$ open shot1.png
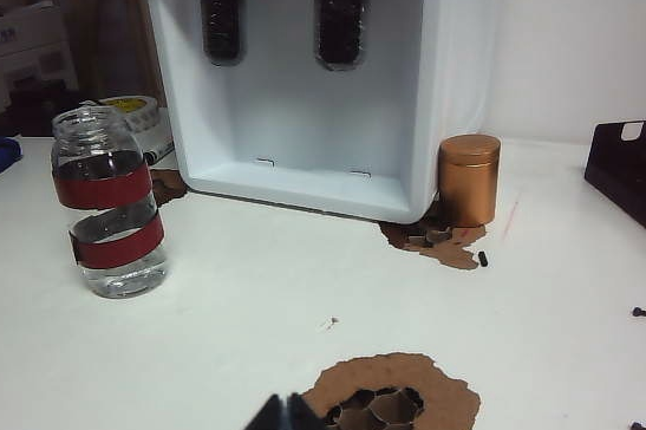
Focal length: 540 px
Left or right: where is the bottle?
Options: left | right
left
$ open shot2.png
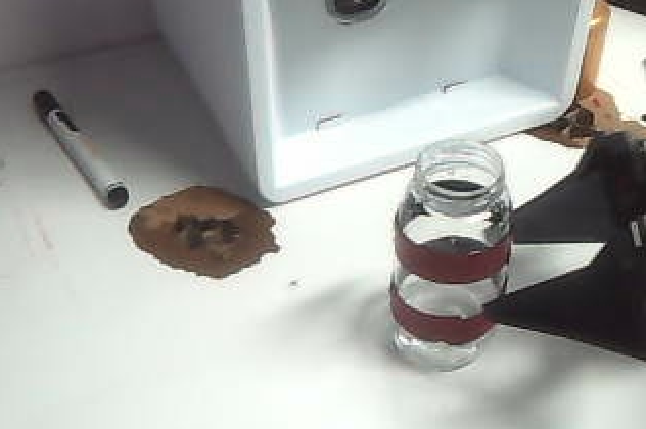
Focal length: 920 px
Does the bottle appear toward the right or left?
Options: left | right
right
